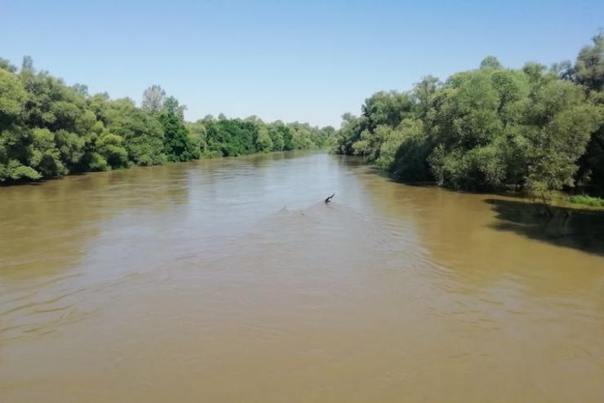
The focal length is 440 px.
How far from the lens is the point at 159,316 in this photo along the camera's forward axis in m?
11.3

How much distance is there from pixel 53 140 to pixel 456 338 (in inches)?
1715

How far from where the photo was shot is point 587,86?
1240 inches

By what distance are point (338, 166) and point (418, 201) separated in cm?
3772

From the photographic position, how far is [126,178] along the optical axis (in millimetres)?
48656

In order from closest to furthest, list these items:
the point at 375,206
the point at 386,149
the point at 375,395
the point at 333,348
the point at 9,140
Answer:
the point at 375,395, the point at 333,348, the point at 375,206, the point at 9,140, the point at 386,149

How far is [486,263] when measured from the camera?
16000 millimetres

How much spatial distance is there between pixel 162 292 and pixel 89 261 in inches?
185

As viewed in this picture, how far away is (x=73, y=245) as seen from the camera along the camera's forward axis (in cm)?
1841

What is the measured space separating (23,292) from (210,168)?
52.6 metres

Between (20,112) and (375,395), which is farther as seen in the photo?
(20,112)

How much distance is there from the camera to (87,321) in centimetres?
1096

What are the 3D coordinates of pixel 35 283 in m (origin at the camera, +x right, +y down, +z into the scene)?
(-8.18, 2.52, 13.60)

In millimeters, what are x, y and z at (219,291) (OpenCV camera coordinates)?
(-2423, 2664, 13094)

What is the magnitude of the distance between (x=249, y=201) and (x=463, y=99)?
18467mm

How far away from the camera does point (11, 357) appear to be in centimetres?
919

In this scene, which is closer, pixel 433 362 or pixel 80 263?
pixel 433 362

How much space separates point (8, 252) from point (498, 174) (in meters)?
29.3

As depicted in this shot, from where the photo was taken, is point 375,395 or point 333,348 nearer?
point 375,395

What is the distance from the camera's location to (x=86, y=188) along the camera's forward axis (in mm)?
38656

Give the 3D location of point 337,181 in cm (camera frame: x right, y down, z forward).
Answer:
(367, -206, 4578)

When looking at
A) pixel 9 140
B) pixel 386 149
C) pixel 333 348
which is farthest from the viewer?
pixel 386 149

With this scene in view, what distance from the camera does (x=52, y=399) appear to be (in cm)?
775
